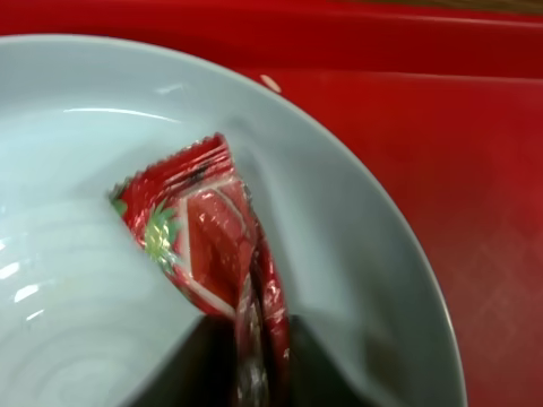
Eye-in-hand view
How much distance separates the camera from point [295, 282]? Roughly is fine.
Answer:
roughly 103 millimetres
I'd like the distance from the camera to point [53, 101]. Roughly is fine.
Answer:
roughly 88 millimetres
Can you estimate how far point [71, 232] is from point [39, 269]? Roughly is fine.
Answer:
roughly 12 millimetres
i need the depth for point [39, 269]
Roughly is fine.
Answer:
roughly 92 millimetres
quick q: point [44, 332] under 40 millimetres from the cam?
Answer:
no
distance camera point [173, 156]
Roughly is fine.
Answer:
roughly 96 millimetres
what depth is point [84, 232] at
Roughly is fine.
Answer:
roughly 94 millimetres
